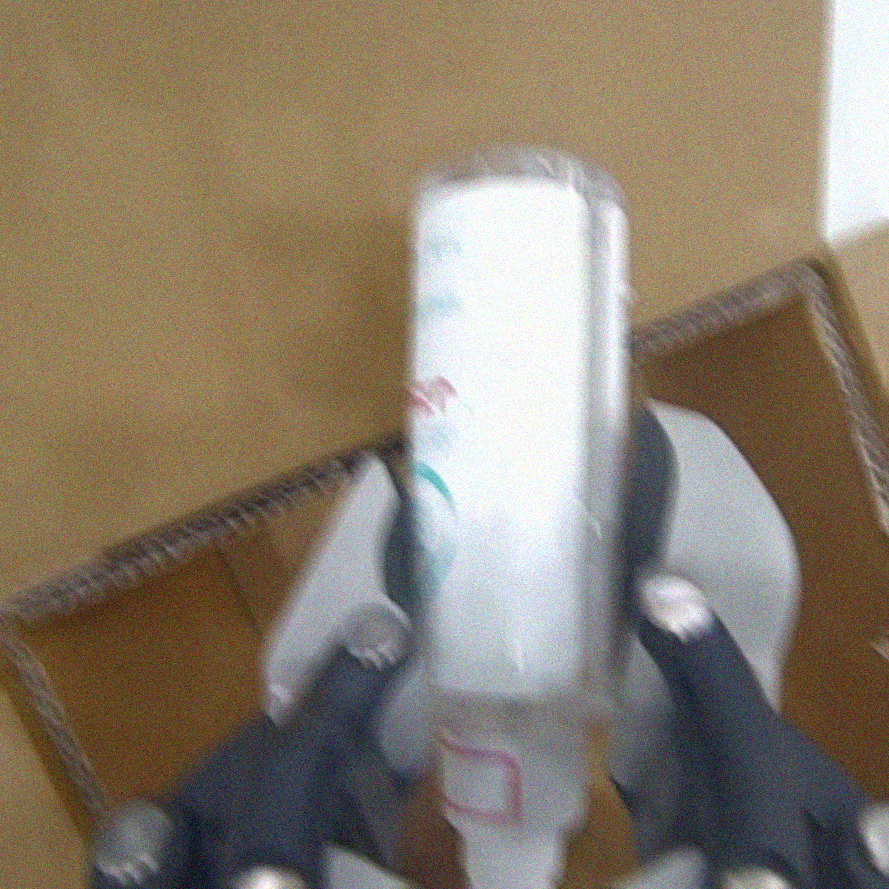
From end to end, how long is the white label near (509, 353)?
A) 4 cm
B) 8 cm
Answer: B) 8 cm
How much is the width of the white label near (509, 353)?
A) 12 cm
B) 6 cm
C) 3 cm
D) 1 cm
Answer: C) 3 cm
